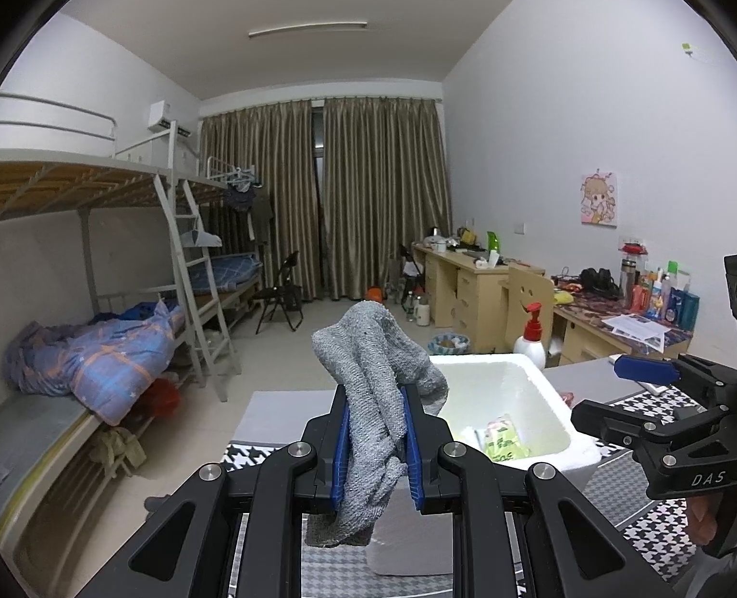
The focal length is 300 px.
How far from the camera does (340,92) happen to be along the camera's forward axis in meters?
3.251

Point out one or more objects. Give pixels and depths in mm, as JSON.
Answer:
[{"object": "grey sock", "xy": [374, 366], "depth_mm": 112}]

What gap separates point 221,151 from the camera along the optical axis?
3.303 m

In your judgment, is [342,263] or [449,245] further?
[342,263]

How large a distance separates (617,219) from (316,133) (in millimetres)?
3587

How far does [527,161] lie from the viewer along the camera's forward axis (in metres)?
1.877

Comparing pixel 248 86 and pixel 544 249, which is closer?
pixel 544 249

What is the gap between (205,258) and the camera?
70.13 inches

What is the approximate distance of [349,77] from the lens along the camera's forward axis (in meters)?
3.199

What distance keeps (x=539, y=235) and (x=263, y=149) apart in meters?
3.355

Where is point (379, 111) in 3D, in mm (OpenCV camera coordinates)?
(127, -2493, 3343)

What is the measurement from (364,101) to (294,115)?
3.044 feet

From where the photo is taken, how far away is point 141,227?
89.22 inches

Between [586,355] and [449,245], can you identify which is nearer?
[586,355]

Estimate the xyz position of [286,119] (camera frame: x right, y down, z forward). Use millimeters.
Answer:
(-1087, -2377, 3268)

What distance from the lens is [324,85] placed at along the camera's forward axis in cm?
320.4

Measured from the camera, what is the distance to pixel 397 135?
3456 millimetres

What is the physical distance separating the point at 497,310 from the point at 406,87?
10.997 feet
